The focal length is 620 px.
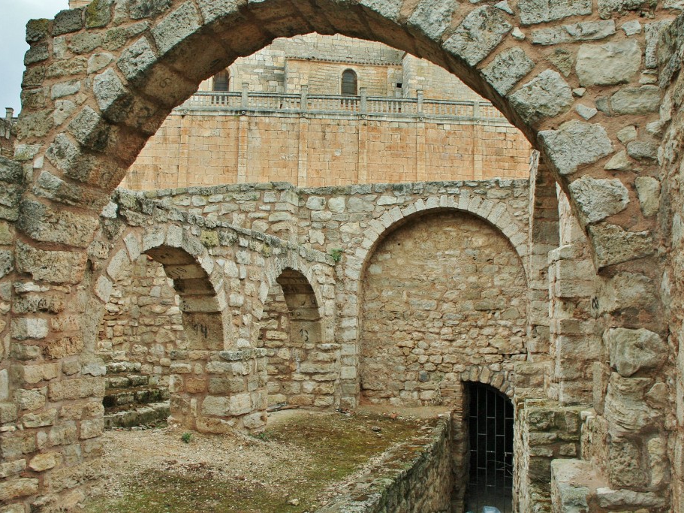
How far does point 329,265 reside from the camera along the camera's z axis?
9.57 m

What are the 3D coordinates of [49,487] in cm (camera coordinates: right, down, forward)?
(-190, 150, 396)

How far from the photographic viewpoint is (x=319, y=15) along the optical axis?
11.1 feet

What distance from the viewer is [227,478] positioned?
17.7 feet

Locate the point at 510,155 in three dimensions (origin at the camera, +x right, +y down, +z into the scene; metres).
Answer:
(6.24, -3.73, 22.92)

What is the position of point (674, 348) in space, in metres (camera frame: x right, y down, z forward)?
(1.34, 0.37, 2.51)

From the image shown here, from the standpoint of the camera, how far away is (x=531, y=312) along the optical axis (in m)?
8.44

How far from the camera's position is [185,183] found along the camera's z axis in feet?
71.5

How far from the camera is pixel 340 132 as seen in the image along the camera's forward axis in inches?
896

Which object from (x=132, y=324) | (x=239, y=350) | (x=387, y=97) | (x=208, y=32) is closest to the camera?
(x=208, y=32)

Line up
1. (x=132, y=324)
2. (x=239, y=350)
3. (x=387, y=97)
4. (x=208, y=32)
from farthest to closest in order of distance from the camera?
(x=387, y=97) → (x=132, y=324) → (x=239, y=350) → (x=208, y=32)

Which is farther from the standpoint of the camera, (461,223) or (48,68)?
(461,223)

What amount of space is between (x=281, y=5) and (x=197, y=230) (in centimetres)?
345

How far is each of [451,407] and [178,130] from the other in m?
16.0

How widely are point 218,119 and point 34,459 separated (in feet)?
64.2

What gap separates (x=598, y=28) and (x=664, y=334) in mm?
1380

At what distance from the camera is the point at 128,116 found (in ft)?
12.1

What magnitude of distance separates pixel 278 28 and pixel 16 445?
297 cm

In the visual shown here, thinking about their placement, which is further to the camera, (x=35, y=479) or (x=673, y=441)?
(x=35, y=479)

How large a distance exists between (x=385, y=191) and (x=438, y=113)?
565 inches

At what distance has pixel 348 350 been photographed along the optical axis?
31.8 feet

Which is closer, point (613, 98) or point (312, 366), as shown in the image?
point (613, 98)

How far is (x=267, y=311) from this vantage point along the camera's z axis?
9.63 meters
